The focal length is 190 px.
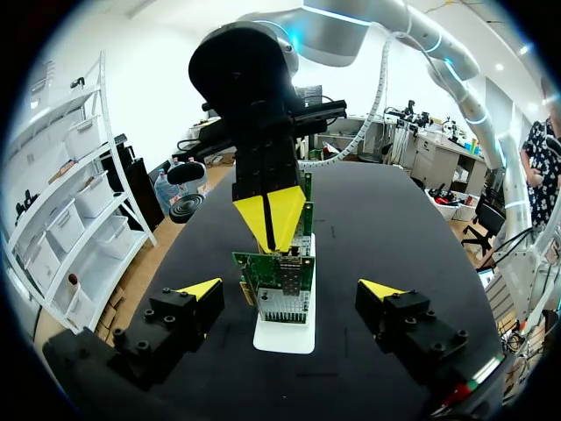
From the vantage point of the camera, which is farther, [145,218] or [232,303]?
[145,218]

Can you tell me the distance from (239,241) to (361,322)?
0.884 feet

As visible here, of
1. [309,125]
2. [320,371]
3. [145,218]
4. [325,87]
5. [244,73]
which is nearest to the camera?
[244,73]

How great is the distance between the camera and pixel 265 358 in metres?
0.184

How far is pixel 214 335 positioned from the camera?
0.206 meters

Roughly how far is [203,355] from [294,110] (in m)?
0.306

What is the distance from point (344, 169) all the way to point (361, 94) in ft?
8.349

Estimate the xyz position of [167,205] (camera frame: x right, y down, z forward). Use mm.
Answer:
(-1332, -98, 1713)

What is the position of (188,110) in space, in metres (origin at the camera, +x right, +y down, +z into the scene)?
(-1.544, -1.609, 2.203)

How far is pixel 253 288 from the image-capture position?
159mm

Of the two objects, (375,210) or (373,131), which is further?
(373,131)

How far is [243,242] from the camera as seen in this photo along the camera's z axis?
1.184 feet

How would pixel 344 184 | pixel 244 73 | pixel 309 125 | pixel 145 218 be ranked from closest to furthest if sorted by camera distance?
pixel 244 73 → pixel 309 125 → pixel 344 184 → pixel 145 218

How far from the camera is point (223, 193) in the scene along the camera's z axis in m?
0.526

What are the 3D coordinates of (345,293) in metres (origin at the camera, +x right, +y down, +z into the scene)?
(0.089, 0.123, 0.261)

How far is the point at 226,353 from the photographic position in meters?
0.186

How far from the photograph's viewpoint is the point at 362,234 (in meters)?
0.365

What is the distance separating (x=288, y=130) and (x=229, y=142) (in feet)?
0.177

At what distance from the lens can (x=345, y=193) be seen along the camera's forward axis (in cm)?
49.8

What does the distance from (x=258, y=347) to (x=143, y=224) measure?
5.216 ft

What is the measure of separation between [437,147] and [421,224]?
64.21 inches

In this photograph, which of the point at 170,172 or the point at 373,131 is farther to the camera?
the point at 373,131

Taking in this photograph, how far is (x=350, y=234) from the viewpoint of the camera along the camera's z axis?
1.207ft
